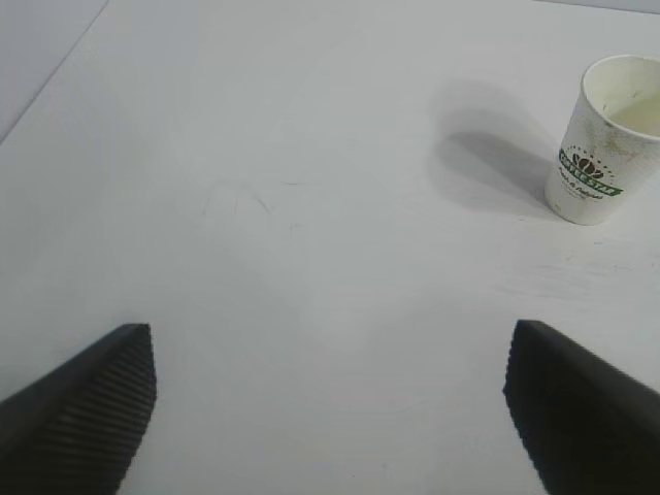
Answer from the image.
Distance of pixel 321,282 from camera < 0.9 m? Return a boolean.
true

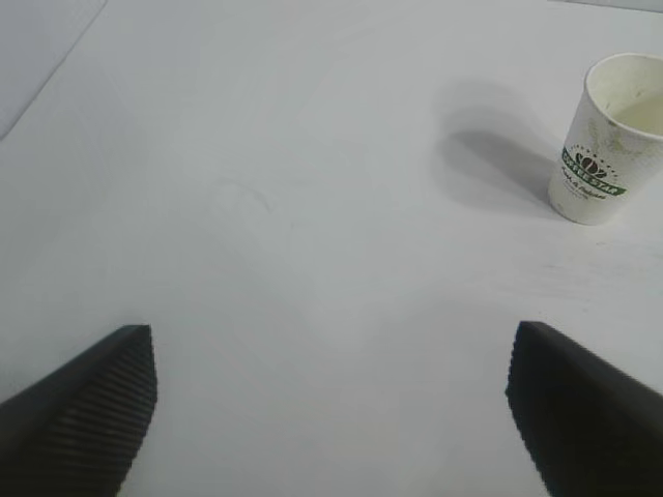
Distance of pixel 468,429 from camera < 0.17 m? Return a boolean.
false

